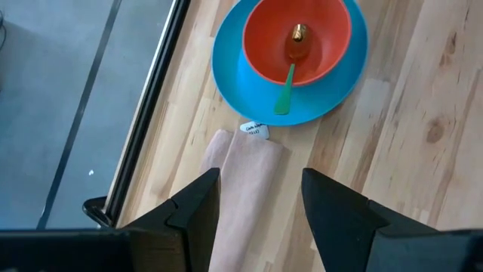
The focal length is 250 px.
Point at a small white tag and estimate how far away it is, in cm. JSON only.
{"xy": [255, 128], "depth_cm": 42.1}
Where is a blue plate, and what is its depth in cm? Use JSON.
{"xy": [250, 94], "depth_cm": 42.8}
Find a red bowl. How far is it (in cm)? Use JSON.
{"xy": [275, 15], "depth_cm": 38.7}
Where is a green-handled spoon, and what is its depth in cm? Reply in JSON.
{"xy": [297, 44], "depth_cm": 39.2}
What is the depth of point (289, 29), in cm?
40.6
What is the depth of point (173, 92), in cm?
49.2
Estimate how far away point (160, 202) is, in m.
0.48
